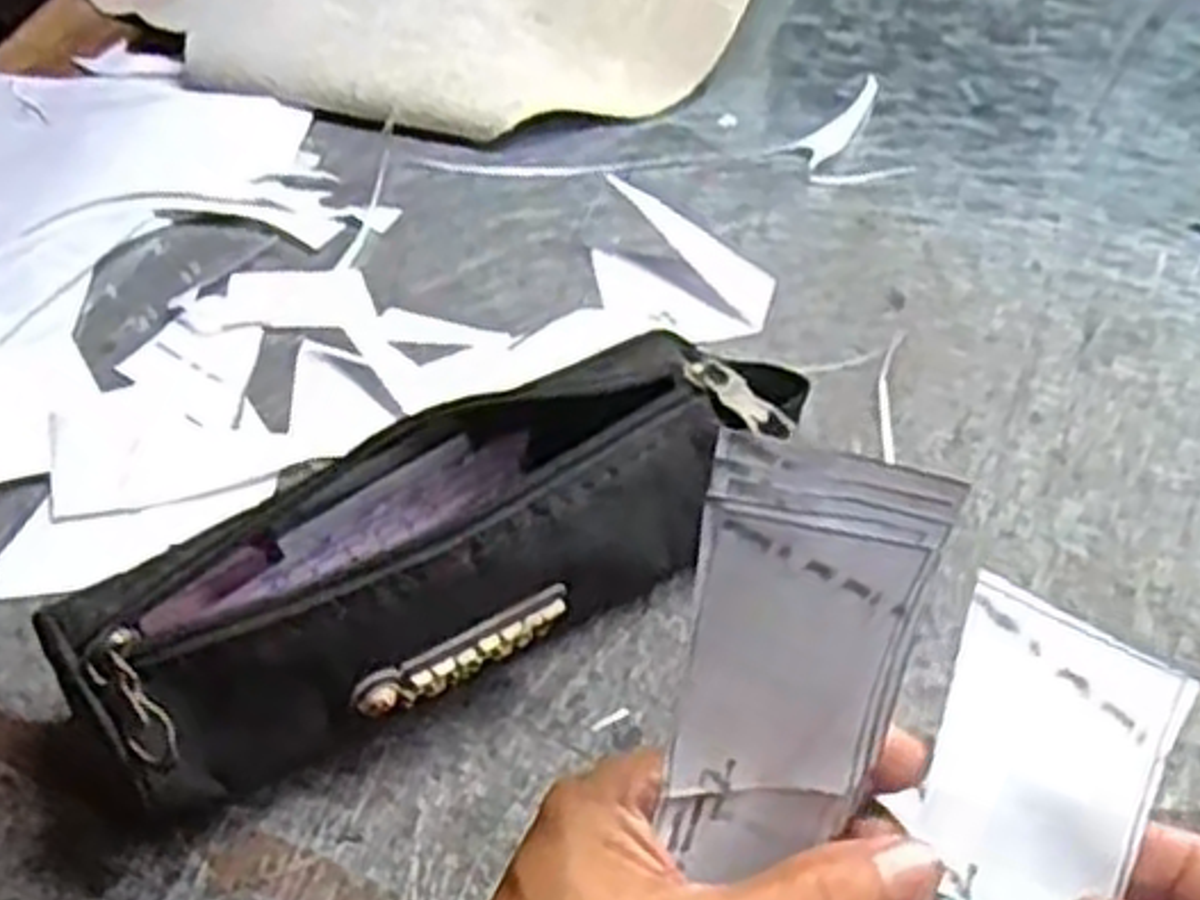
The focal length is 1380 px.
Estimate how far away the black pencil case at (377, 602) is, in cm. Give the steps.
Edge pixels: (84, 729), (796, 371)
Actual size ≈ 24.0 cm
Apparent size = √((796 - 84)² + (729 - 371)²) = 797 px
Depth = focal length × actual size / apparent size = 1380 × 24.0 / 797 = 41.6 cm
